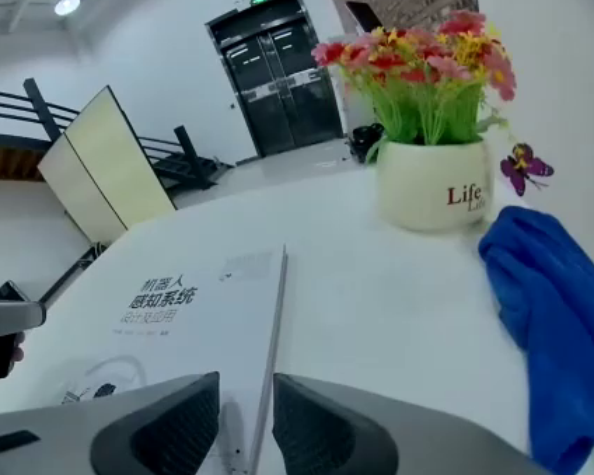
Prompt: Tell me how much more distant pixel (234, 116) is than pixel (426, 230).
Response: About 4.19 m

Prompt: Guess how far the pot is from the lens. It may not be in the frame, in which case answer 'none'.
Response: About 0.18 m

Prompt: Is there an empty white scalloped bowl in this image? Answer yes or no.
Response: No

